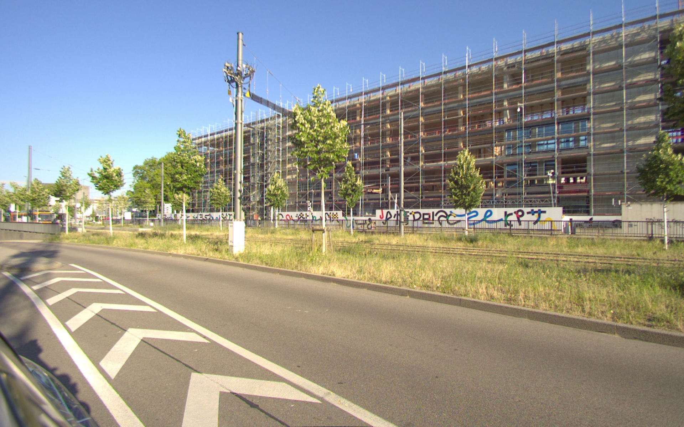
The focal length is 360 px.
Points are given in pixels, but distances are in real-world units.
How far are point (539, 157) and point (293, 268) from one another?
39.2 metres

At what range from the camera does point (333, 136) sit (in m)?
12.1

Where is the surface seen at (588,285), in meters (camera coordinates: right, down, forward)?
(4.84, 1.38, 6.84)

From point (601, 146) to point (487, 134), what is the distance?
38.1 ft

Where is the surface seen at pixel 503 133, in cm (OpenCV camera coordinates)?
(1975, -903, 4217)

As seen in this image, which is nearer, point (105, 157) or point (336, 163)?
point (336, 163)

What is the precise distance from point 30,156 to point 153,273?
44.6 metres

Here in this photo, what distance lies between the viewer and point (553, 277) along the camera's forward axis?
8260mm

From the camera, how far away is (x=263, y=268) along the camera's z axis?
9678 mm

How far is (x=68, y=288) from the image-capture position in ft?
25.6

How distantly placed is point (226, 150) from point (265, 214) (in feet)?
52.7

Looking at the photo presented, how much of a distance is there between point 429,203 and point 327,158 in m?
37.1

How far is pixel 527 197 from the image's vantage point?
3883 centimetres

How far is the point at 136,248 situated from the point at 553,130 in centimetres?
4063

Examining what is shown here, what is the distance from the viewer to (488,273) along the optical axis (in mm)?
8919

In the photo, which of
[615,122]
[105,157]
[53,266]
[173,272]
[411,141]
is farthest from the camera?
[411,141]

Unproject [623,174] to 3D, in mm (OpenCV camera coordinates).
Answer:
(28331, -3589, 35124)

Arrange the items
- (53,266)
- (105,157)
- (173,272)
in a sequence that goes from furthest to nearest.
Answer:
(105,157), (53,266), (173,272)

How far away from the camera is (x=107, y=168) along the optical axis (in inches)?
978

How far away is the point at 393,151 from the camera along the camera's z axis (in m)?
54.0

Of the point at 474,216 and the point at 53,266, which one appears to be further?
the point at 474,216

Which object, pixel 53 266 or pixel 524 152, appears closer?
pixel 53 266

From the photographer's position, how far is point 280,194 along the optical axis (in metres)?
36.7
